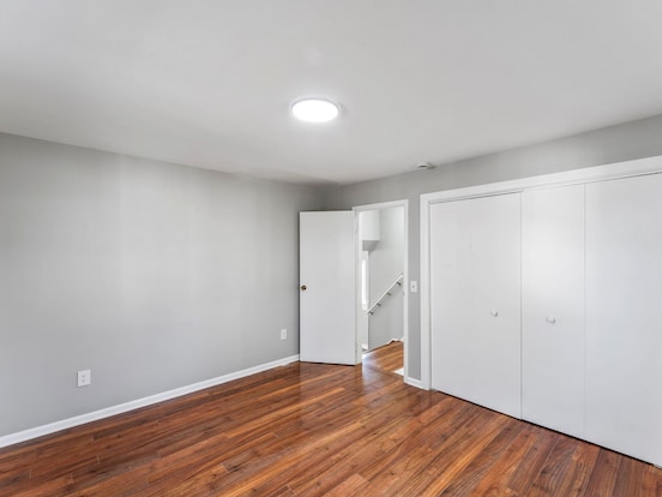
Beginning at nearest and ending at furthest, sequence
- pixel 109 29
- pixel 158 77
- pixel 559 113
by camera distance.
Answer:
pixel 109 29
pixel 158 77
pixel 559 113

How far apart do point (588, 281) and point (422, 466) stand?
174 centimetres

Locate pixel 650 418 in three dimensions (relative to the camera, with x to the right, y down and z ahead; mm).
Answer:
(2060, 1093, 1980)

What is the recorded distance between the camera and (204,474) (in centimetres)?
206

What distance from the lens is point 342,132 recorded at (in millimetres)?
2349

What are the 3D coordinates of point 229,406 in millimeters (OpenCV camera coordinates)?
(-910, 1434, 2976)

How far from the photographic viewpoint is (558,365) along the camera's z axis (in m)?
2.40

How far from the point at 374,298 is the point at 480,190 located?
3.06m

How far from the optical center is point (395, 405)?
9.56ft

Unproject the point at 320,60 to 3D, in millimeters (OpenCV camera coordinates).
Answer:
(-42, -851, 1465)

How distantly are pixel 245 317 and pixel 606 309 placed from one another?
3.32m

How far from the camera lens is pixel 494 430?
2.46 meters

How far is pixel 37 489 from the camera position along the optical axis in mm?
1987

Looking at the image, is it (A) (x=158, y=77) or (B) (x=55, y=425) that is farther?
(B) (x=55, y=425)

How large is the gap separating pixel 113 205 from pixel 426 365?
10.8 feet

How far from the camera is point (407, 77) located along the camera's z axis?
1.59 metres

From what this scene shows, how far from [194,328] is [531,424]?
317cm

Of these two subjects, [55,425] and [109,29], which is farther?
[55,425]

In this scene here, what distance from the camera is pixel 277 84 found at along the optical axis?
5.51 feet

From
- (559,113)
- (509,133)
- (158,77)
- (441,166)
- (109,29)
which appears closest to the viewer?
(109,29)

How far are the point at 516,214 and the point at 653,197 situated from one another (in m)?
0.84

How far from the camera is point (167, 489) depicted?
1943mm
